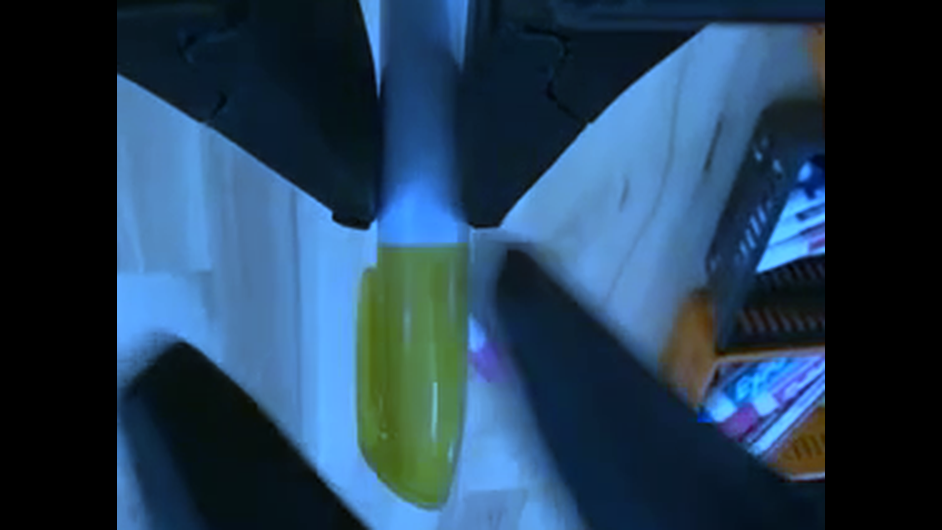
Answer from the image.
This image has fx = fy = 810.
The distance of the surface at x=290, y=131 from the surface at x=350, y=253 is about 27.6cm.
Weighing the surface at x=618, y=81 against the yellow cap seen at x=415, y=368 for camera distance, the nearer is the surface at x=618, y=81.
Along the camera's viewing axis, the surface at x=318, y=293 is 36.4cm out.
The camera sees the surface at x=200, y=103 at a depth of 7.3cm.
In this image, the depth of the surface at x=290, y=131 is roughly 7.9cm.
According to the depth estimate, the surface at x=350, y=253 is 35.3cm from the camera.
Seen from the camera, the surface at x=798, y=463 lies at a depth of 45.6cm.
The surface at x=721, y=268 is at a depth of 37.0cm.
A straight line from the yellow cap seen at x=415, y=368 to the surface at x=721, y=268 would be 29.6cm long.
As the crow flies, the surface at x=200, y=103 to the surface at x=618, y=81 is 3.7cm.
